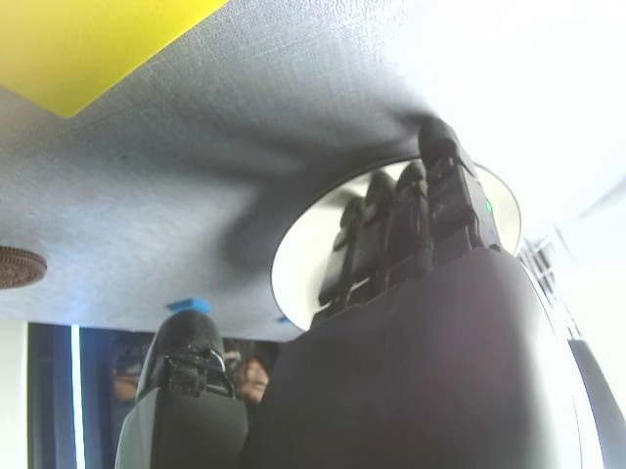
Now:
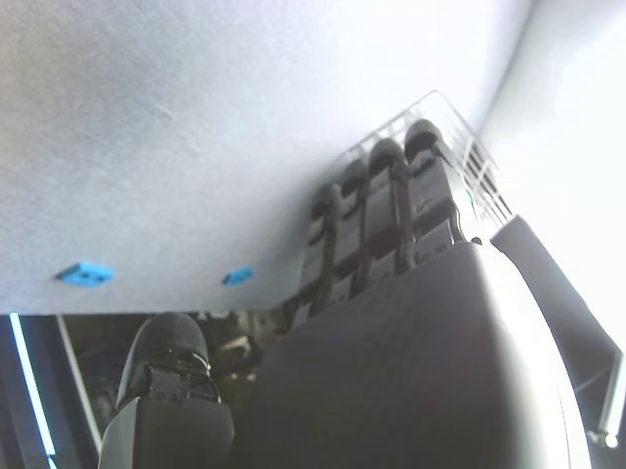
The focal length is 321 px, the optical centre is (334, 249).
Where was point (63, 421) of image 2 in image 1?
[95, 440]
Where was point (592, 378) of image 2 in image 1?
out of view
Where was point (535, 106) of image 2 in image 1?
out of view
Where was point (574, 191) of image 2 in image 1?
out of view
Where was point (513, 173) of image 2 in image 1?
[590, 306]
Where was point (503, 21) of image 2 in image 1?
out of view
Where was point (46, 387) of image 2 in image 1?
[90, 401]
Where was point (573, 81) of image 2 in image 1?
out of view
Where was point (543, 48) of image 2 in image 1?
out of view
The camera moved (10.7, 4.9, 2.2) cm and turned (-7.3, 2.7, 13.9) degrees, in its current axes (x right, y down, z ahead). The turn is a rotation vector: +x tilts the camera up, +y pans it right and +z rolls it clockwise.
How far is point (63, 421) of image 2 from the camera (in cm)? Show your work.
Match in image 1: (95, 440)
Lens distortion: too large to triangulate
Depth by eye ≈ 50.4 cm
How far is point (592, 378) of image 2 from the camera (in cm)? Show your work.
Match in image 1: out of view, so can't triangulate
Depth by eye ≈ 57.9 cm
